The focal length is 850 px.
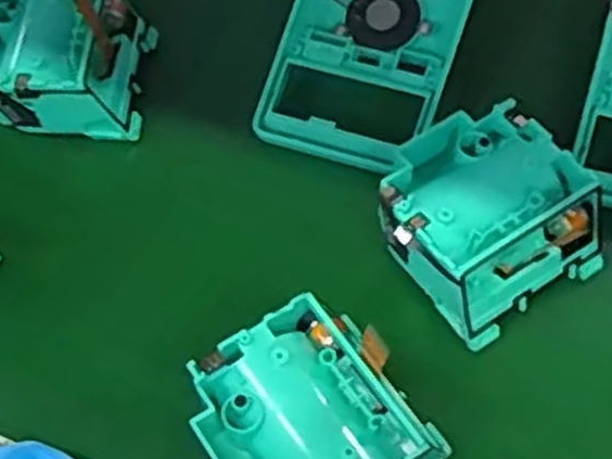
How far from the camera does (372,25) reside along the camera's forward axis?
42.3 centimetres

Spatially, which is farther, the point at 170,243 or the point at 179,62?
the point at 179,62

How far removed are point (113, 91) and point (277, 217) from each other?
98 mm

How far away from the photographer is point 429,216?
340 mm

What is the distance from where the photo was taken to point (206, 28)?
47.2 cm

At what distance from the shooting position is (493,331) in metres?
0.351

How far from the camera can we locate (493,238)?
336mm

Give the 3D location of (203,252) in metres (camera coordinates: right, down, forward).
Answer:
(-0.047, 0.010, 0.386)

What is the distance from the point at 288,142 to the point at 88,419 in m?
0.157

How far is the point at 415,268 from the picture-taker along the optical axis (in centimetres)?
35.9

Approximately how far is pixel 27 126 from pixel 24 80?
0.029 metres

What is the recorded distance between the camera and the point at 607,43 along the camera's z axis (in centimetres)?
39.8

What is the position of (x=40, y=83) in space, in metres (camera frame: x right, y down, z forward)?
(-0.119, -0.065, 0.385)

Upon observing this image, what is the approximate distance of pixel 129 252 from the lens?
38.0cm

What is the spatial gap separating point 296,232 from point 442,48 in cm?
11.0

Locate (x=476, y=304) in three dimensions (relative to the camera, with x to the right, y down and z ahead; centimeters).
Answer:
(6.8, 3.0, 34.4)

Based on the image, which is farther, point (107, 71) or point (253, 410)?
point (107, 71)

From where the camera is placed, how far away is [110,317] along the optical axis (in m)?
0.367

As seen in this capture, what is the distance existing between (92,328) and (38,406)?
0.040 metres

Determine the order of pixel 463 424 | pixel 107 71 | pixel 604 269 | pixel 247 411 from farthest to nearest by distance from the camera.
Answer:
pixel 107 71 → pixel 604 269 → pixel 463 424 → pixel 247 411

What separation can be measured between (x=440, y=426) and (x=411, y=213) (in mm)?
85

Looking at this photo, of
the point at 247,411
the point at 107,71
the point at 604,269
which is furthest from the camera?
the point at 107,71

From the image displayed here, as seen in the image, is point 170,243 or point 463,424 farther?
point 170,243
